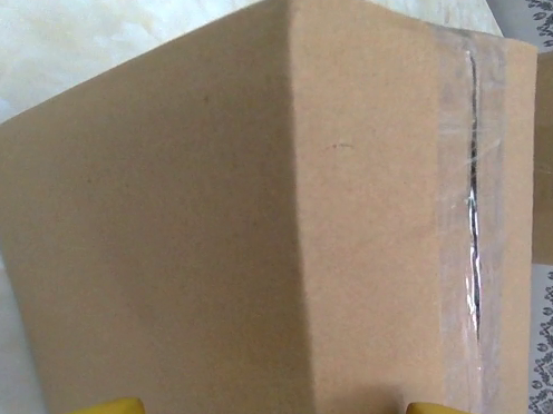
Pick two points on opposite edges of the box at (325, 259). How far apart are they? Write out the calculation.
Physical span ≈ 20.1 cm
Opposite edges: (6, 259), (530, 259)
Span in the image = 530 - 6 = 524 px
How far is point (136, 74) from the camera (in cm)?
8.7
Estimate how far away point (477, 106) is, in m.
0.109
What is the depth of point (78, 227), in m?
0.123
